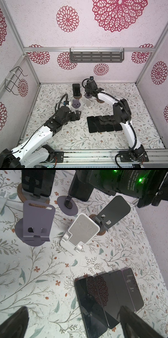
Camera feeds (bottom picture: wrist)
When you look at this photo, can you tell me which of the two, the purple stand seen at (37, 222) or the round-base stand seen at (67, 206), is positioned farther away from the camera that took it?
The round-base stand.
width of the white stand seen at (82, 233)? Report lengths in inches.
About 2.5 inches.
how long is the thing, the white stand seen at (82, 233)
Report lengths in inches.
About 4.3 inches.
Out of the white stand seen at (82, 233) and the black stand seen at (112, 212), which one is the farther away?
The black stand.
